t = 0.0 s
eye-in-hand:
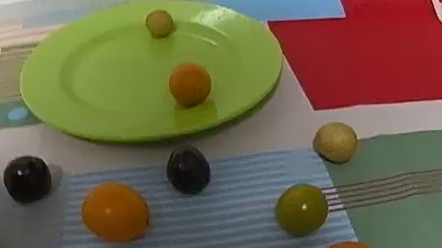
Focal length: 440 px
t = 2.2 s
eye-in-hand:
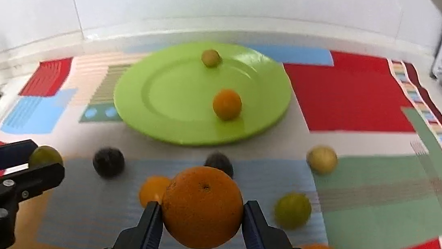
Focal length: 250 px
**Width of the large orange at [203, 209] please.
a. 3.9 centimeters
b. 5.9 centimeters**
a. 3.9 centimeters

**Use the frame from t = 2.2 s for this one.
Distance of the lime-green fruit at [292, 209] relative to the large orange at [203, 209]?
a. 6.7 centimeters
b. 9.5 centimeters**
b. 9.5 centimeters

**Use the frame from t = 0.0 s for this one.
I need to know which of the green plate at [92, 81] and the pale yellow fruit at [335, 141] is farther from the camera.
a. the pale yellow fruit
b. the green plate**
b. the green plate

